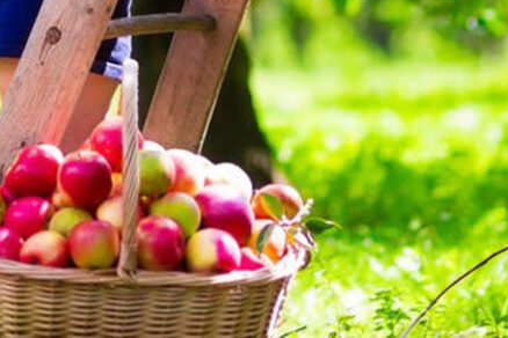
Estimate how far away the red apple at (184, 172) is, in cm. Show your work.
Edges: (186, 150), (186, 193)
Physical span ≈ 6.9 cm
Span in the image = 193 - 150 = 43 px
Focal length ≈ 2650 px
Depth = focal length * physical span / span in the image = 2650 * 6.9 / 43 = 425.2 cm
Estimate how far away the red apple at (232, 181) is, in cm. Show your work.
Edges: (206, 170), (253, 188)
Physical span ≈ 8.4 cm
Span in the image = sqrt((253 - 206)^2 + (188 - 170)^2) = 50 px
Depth = focal length * physical span / span in the image = 2650 * 8.4 / 50 = 445.2 cm
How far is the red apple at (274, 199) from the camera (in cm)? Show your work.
Edges: (251, 201), (303, 201)
Physical span ≈ 8.8 cm
Span in the image = 303 - 251 = 52 px
Depth = focal length * physical span / span in the image = 2650 * 8.8 / 52 = 448.5 cm
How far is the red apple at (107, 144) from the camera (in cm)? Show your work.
Edges: (114, 116), (114, 172)
Physical span ≈ 9.3 cm
Span in the image = 172 - 116 = 56 px
Depth = focal length * physical span / span in the image = 2650 * 9.3 / 56 = 440.1 cm
